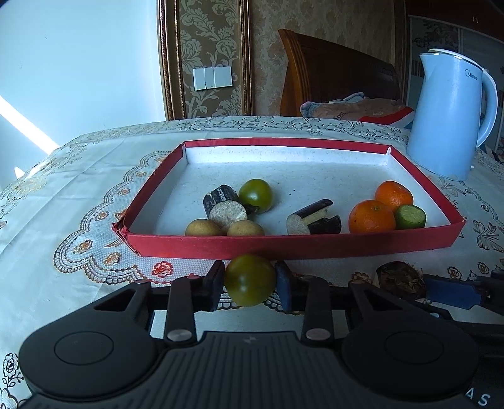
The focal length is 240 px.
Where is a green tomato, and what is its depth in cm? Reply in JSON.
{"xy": [251, 276], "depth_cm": 13.9}
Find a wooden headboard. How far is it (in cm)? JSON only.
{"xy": [324, 71], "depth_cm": 113.0}
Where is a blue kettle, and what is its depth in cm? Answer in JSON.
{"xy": [436, 134], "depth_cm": 30.0}
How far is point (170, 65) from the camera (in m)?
0.700
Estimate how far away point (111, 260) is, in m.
0.181
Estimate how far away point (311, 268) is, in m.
0.172
